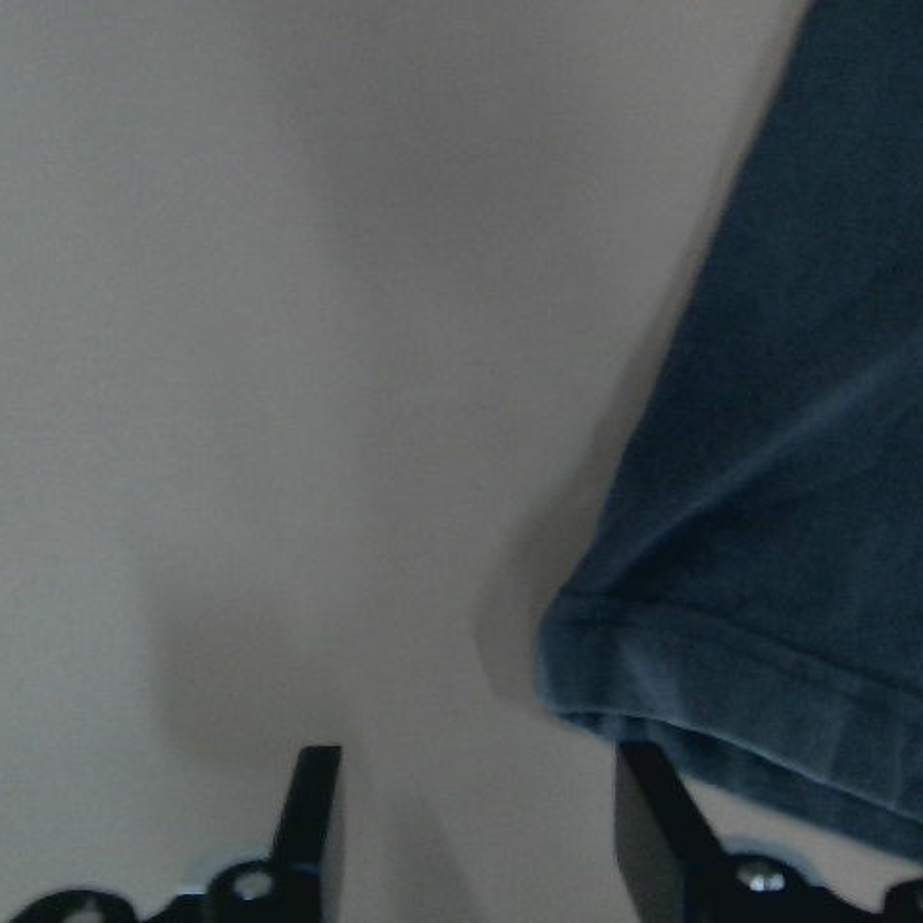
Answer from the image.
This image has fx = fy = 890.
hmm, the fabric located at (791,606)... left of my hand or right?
right
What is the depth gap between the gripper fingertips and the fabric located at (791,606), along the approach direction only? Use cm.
3.4
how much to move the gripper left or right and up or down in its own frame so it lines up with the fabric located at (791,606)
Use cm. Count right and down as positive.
(6.9, -2.3)
